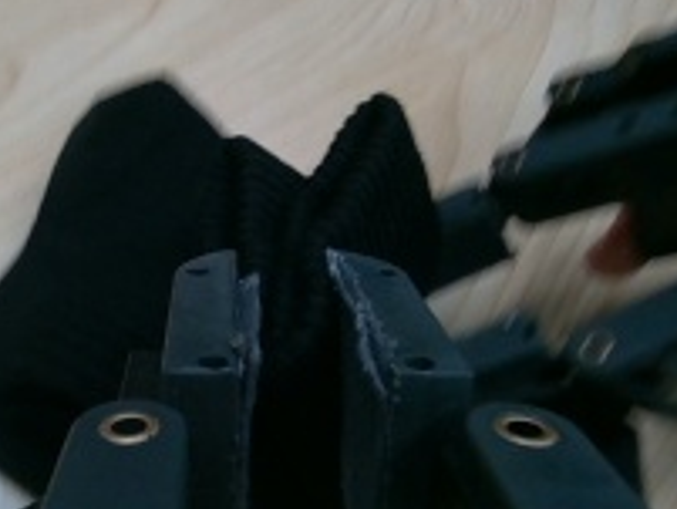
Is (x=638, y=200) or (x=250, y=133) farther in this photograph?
(x=250, y=133)

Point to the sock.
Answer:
(89, 257)

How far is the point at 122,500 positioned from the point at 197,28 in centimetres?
22.0

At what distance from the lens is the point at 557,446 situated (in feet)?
0.236

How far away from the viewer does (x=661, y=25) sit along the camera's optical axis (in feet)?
1.110

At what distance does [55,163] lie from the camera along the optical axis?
7.55 inches

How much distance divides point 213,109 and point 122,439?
173 mm

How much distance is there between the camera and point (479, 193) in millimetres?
175

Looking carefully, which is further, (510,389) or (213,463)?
(510,389)

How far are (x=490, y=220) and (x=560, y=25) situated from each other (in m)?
0.177

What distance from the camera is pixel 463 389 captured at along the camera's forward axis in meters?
0.077

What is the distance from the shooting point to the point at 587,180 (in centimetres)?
17.0

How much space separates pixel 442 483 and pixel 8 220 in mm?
142

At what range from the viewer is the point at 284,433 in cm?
9.0

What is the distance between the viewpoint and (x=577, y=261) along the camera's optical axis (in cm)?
22.5

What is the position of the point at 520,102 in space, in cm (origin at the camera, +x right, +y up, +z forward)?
(6.2, 5.3, 27.3)

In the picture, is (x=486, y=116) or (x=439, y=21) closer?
(x=486, y=116)

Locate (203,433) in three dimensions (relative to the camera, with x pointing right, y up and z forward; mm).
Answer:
(-14, -18, 73)
